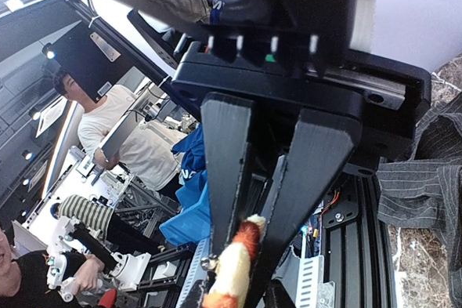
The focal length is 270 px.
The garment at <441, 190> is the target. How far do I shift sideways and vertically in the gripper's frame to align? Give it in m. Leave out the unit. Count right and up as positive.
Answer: 0.222, -0.050
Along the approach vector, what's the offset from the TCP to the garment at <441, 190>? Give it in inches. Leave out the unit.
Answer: 5.2
